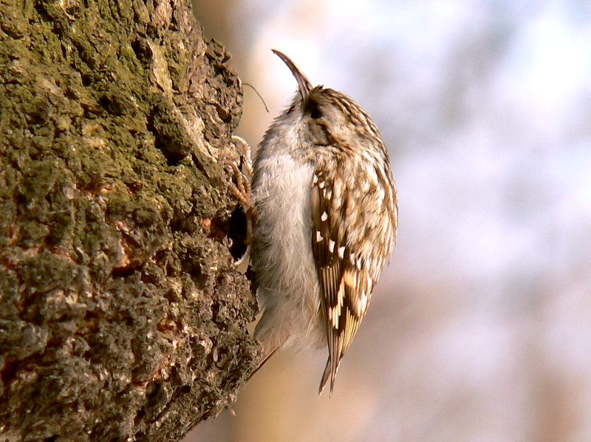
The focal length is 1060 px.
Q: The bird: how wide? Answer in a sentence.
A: The estimated width of the bird is 0.038 m.
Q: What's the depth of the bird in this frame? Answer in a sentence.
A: Looking through the camera, the bird is about 0.268 m away.
